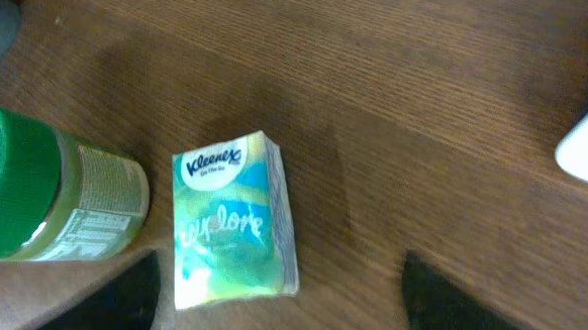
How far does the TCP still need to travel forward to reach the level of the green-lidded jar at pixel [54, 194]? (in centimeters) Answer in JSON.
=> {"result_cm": 4.6}
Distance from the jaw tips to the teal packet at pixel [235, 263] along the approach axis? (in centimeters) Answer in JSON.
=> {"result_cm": 3.1}
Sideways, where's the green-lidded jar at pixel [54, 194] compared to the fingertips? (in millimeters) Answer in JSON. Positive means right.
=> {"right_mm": -96}
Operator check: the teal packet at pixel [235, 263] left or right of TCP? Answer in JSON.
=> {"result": "left"}
